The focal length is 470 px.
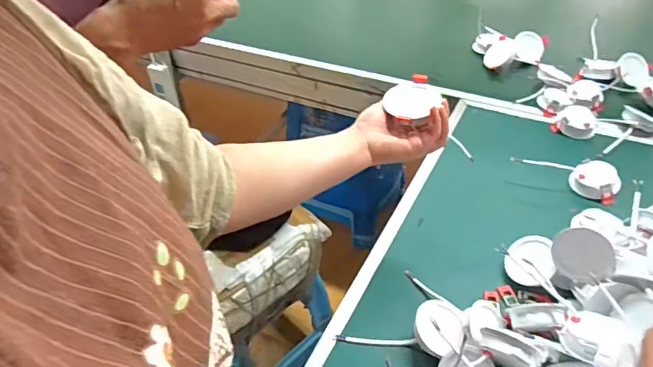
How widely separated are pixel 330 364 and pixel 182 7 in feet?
1.503

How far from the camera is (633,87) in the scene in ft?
3.405

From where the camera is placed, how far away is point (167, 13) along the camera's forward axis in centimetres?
46.1

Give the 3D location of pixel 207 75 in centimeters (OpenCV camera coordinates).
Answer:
(-38.2, -34.3, 150.2)

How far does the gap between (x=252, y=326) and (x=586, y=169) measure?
0.713 m

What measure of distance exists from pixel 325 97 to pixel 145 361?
107.2cm

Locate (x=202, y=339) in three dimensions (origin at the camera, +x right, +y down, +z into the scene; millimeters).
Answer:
(-77, 96, 291)

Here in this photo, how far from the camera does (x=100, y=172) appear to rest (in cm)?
27.3

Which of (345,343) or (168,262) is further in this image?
(345,343)

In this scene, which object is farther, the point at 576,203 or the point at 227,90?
the point at 227,90

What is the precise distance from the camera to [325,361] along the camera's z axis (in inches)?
24.19

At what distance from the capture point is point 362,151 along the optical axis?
580 millimetres

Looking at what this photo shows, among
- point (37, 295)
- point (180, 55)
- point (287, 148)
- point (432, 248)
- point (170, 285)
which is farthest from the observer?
point (180, 55)

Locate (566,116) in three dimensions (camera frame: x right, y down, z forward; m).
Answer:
(0.466, -0.130, 0.937)

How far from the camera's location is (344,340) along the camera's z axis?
0.632 m

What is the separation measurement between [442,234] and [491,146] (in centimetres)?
24.5

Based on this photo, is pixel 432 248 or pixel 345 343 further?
pixel 432 248

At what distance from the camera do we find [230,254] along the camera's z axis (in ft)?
3.533

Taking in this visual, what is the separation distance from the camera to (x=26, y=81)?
265 millimetres

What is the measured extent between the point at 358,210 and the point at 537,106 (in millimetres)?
743

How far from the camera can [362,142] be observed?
0.586 m

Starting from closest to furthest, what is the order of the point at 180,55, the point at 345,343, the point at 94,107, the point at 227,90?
1. the point at 94,107
2. the point at 345,343
3. the point at 180,55
4. the point at 227,90

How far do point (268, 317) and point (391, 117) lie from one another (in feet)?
2.017
